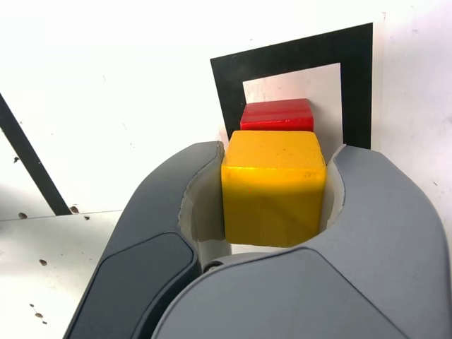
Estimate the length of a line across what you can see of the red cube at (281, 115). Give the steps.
Actual size ≈ 4.0 cm
Edge pixels: (243, 115), (311, 115)
Apparent size = 311 − 243 = 68 px
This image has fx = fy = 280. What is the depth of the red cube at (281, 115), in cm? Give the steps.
Distance = focal length × actual size ÷ apparent size = 280 × 4.0 ÷ 68 = 16.5 cm
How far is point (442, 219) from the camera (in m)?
0.207
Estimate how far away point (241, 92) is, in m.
0.185
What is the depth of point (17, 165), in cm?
24.8
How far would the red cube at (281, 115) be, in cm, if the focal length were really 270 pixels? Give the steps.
Distance = focal length × actual size ÷ apparent size = 270 × 4.0 ÷ 68 = 15.9 cm
